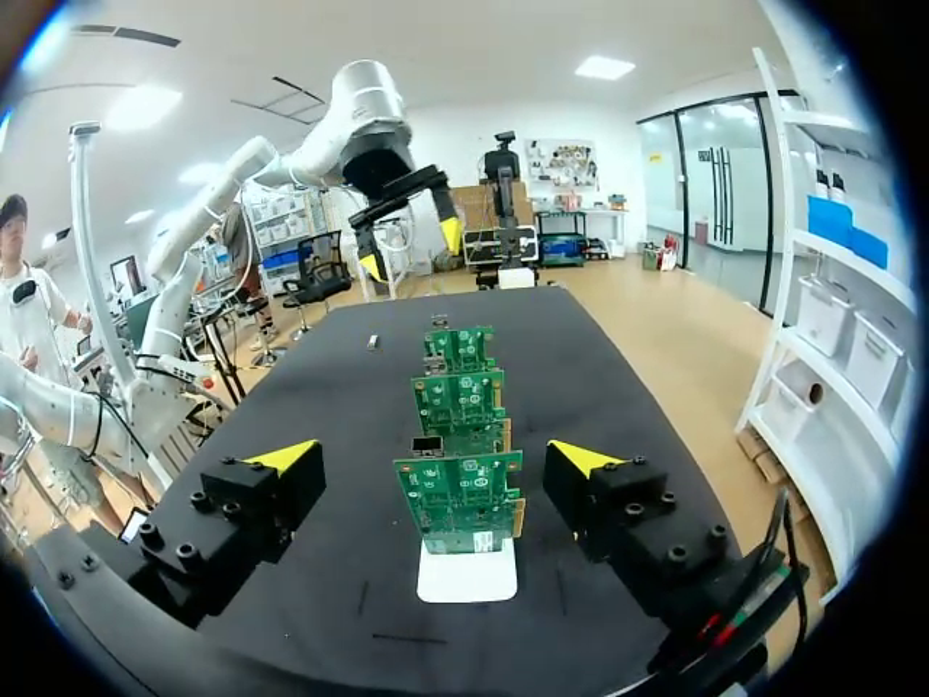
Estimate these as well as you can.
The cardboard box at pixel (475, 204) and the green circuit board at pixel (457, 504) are 3.776 m apart.
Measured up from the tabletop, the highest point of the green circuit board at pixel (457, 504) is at 0.142 m.
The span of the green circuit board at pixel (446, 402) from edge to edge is 0.061 m.
